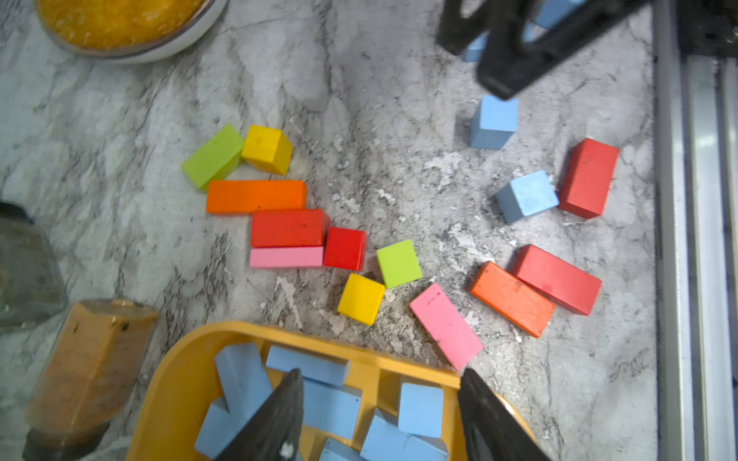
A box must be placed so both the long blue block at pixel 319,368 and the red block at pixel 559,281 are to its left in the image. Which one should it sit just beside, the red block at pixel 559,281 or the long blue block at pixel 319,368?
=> The red block.
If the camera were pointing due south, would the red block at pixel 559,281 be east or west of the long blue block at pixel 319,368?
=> West.
